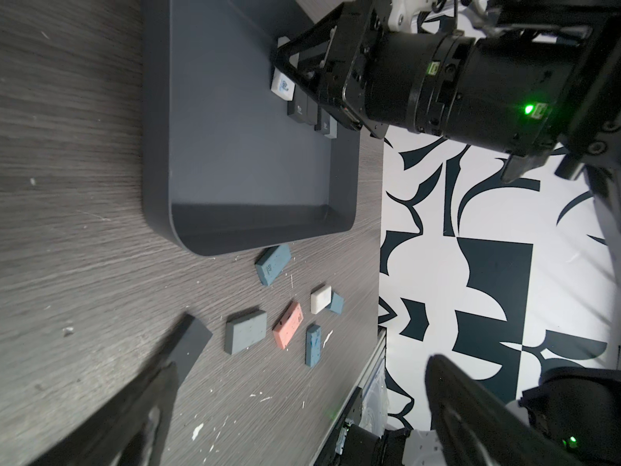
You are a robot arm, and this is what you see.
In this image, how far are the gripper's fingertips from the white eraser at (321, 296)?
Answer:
11.0 in
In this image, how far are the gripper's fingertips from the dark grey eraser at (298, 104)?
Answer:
9.9 in
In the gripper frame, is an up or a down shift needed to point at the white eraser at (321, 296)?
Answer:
down
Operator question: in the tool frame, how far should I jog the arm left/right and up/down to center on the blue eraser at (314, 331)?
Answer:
1.0 in to the right, 7.7 in down
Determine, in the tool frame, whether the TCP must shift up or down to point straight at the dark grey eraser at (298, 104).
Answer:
up
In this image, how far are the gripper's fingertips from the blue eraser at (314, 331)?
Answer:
10.8 in
